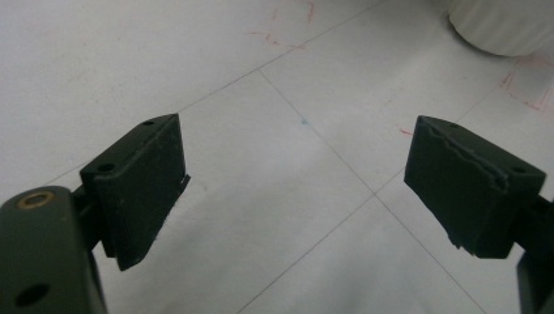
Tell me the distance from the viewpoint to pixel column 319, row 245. 12.3 cm
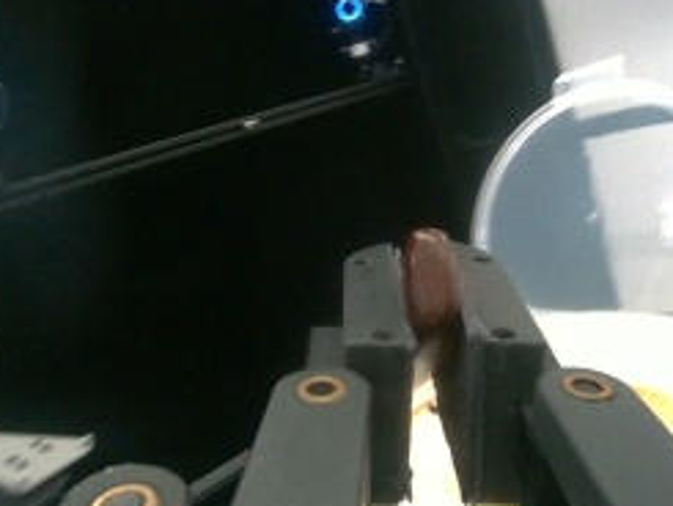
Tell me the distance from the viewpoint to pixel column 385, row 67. 153.4 cm
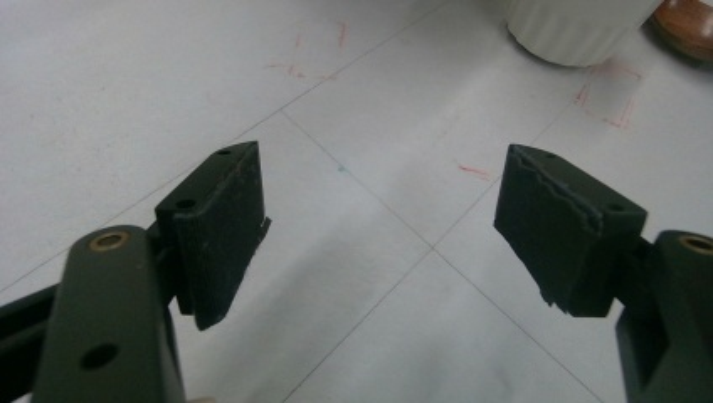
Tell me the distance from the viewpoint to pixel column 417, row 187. 15.6 cm
